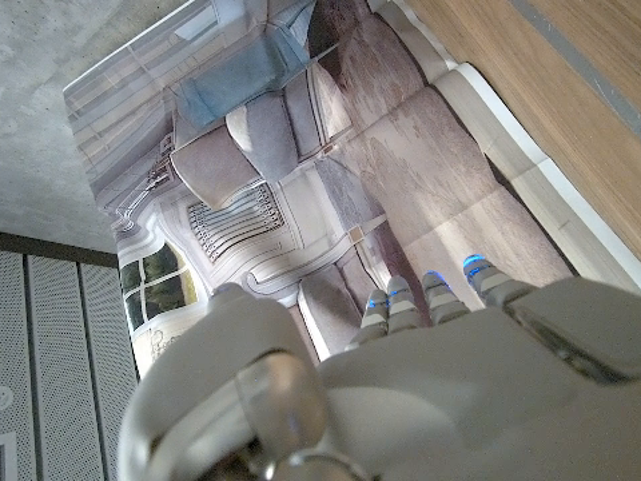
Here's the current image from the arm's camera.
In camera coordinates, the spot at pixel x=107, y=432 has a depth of 44.2 in.
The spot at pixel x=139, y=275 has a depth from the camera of 29.2 in.
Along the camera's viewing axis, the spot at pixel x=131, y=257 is 30.3 in out.
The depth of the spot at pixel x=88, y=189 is 46.0 in.
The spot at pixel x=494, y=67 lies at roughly 16.8 in from the camera.
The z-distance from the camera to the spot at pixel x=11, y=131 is 36.0 in.
